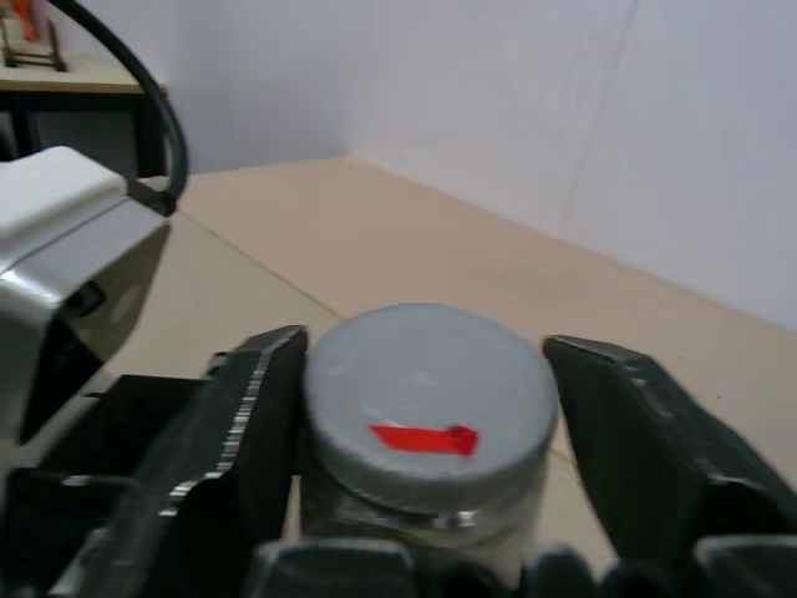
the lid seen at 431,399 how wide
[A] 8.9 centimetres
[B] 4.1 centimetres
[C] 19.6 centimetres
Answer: B
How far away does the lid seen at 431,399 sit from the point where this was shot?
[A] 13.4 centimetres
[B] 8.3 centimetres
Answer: B
